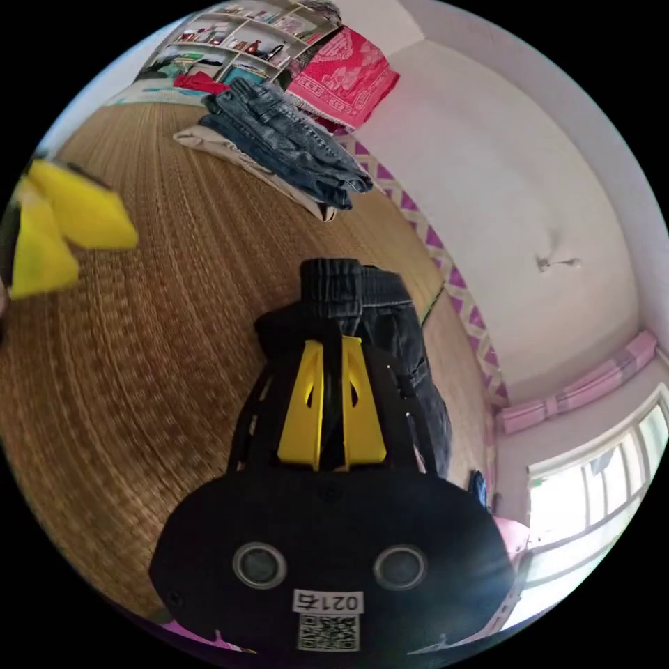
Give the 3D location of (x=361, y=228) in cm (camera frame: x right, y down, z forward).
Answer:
(7.2, -34.3, 54.4)

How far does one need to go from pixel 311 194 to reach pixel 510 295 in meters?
1.81

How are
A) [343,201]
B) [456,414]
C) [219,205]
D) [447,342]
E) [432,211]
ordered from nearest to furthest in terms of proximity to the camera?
[219,205] < [343,201] < [456,414] < [447,342] < [432,211]

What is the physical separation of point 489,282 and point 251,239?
6.032 feet

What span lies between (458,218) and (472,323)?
924 millimetres

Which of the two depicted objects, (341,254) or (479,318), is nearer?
(341,254)

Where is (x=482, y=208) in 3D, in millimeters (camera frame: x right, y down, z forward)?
(1214, -1115, 1166)

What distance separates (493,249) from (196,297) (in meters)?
1.95

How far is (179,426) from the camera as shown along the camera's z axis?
11.9 cm

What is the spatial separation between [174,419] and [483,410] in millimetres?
1552

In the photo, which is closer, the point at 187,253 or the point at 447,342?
the point at 187,253

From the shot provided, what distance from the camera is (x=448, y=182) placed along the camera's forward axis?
121.5 centimetres

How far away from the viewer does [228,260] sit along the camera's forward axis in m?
0.20

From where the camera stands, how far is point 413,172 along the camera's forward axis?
4.317 ft

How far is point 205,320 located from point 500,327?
2013 mm

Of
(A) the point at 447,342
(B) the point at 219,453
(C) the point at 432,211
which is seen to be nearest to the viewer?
(B) the point at 219,453

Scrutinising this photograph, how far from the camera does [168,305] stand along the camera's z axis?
0.466 feet

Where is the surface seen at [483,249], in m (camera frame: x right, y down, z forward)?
(1.222, -0.767, 1.294)

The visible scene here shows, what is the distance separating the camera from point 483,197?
1.13 meters

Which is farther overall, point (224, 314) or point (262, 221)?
point (262, 221)

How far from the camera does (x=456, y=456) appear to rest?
0.47 meters

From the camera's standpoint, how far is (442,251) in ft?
4.79

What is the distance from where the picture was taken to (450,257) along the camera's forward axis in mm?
1446
